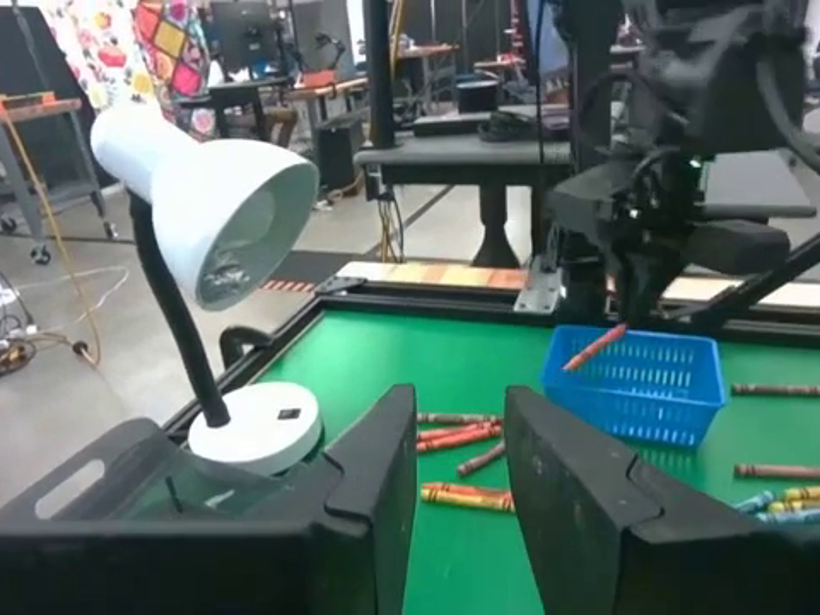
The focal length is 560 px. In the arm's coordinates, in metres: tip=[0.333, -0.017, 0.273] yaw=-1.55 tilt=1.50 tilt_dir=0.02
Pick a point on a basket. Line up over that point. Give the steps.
Basket: at (648, 398)
Going straight down, the gripper lands: below the image
Offset right in the image ≈ 0.178 m
Offset up in the image ≈ 0.305 m
Image right, in the arm's axes = (cos(yaw), sin(yaw)) = (cos(-1.55), sin(-1.55)) = (0.021, -1.000)
Image up, in the arm's axes = (-sin(yaw), cos(yaw)) = (1.000, 0.021)
Move = offset right · image right + offset up · image up = 0.178 · (0.021, -1.000) + 0.305 · (1.000, 0.021) = (0.309, -0.172) m
New position = tip + move = (0.333, -0.017) + (0.309, -0.172) = (0.642, -0.189) m
Distance to move = √(0.309² + (-0.172)²) = 0.354 m
Lined up before the move (within 0.02 m)? 0.354 ≥ 0.02, so no
